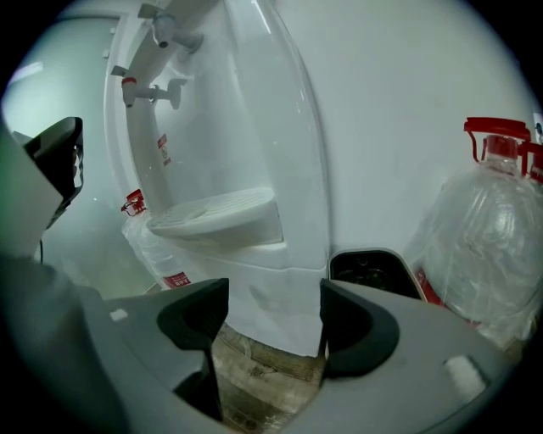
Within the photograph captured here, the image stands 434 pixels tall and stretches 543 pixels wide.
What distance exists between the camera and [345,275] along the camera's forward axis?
0.320m

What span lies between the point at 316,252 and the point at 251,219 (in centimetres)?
5.1

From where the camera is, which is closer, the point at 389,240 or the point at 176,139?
the point at 176,139

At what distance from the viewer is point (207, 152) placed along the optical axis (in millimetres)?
118

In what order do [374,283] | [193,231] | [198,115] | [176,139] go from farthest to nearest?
[374,283] → [176,139] → [198,115] → [193,231]

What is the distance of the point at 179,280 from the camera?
1.163ft

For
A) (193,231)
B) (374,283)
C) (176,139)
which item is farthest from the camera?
(374,283)

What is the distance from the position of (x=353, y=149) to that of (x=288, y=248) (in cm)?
28.7

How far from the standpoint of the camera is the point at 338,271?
0.332 m

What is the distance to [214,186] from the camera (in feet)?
0.433

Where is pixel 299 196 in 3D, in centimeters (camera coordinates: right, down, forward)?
(1.7, -1.2, 7.7)

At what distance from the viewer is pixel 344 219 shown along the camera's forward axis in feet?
1.010

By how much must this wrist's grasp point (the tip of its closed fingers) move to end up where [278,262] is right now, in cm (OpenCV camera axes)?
(1.3, -1.5, -0.7)

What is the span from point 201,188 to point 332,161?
27.6 cm

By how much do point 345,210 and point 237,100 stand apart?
316 mm

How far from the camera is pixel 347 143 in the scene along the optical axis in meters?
0.242

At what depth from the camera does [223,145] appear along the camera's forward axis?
0.353 feet

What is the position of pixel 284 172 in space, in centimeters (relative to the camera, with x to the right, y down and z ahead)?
(0.8, -2.6, 7.4)

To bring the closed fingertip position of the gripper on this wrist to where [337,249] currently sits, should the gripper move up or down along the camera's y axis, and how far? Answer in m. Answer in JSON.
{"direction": "down", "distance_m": 0.048}

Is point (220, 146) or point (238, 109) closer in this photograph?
point (238, 109)

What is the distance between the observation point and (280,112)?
6.2 centimetres

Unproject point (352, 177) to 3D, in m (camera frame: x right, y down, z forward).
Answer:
(0.189, -0.090, 0.264)

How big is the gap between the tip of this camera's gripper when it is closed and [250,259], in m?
0.018

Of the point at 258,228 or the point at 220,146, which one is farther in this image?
the point at 220,146

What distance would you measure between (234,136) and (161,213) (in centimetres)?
20.2

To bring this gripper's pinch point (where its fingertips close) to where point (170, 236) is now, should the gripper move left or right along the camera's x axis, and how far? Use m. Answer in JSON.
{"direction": "left", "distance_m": 0.078}

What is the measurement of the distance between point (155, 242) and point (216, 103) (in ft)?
1.367
